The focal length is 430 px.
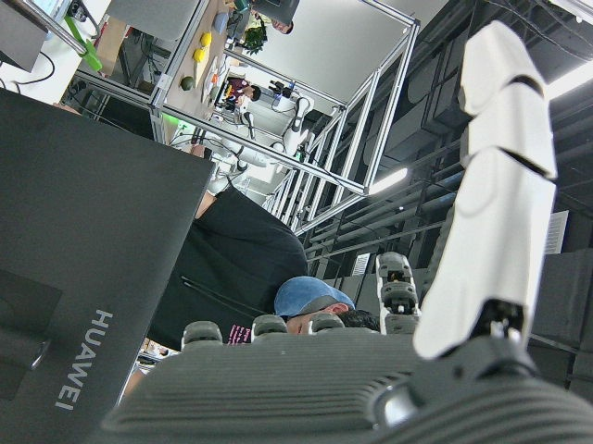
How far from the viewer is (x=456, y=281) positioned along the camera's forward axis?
82 mm

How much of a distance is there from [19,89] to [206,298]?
0.653 metres

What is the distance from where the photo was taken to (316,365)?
8.5 cm

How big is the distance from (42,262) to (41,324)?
6.8 centimetres

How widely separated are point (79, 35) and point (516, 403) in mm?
1085

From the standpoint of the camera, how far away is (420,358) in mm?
87

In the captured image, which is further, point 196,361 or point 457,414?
point 196,361

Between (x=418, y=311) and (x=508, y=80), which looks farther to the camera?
(x=418, y=311)

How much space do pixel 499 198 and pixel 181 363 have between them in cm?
7.0

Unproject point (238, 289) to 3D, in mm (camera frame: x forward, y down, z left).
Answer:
(1206, 182, 166)

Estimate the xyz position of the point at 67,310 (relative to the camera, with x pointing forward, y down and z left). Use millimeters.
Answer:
(474, 94, 255)

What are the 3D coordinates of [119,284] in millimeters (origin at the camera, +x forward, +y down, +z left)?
(490, 68, 204)

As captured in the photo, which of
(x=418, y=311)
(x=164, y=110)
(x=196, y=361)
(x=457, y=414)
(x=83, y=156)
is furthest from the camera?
(x=164, y=110)

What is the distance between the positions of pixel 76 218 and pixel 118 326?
0.135m

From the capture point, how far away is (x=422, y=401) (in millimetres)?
74

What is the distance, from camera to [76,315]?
0.474m

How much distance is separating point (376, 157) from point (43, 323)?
6.985 feet

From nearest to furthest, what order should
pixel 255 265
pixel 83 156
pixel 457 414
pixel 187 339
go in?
pixel 457 414
pixel 187 339
pixel 83 156
pixel 255 265

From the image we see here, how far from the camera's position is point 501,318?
7.5 centimetres

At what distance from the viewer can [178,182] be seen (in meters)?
0.530

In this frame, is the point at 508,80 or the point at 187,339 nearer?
the point at 508,80

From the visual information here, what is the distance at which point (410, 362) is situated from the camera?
8.8cm

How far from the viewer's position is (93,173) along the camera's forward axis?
51.4 centimetres
